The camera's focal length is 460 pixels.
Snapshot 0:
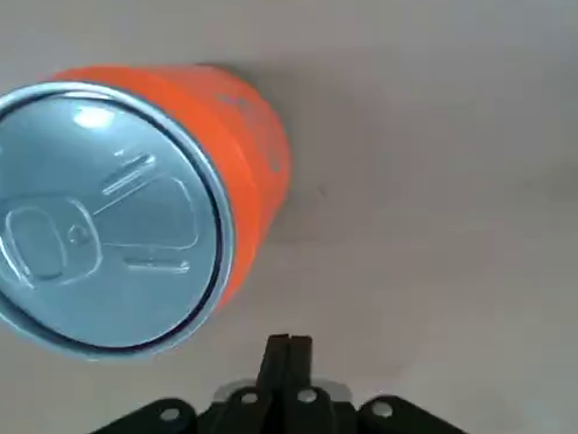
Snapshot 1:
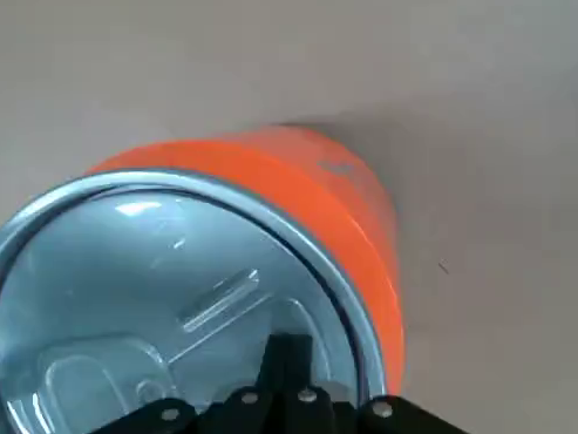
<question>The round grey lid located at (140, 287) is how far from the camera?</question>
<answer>approx. 0.165 m</answer>
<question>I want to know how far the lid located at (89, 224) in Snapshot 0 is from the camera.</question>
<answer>approx. 0.257 m</answer>
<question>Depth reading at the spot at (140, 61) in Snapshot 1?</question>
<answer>approx. 0.360 m</answer>
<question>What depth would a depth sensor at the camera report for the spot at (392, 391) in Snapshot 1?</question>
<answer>approx. 0.167 m</answer>
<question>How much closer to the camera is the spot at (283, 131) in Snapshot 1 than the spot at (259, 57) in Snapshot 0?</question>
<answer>0.115 m</answer>
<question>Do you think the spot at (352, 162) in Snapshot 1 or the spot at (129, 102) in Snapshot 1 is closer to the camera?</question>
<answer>the spot at (352, 162) in Snapshot 1</answer>
